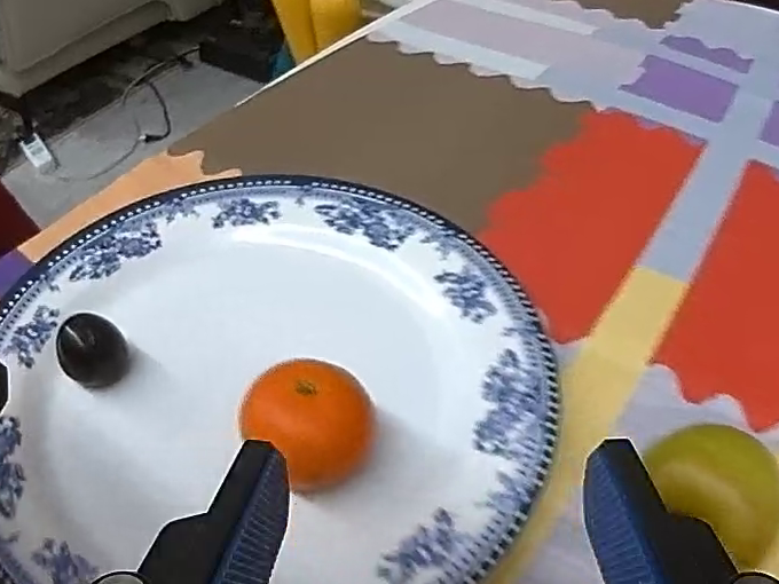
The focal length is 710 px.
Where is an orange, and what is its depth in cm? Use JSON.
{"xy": [307, 410], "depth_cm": 19.7}
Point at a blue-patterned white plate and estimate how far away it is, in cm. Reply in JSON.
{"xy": [225, 281], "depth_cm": 27.7}
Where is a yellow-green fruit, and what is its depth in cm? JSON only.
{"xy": [714, 472], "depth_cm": 17.2}
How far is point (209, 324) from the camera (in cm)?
26.0
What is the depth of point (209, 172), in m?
0.337
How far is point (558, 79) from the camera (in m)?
0.421
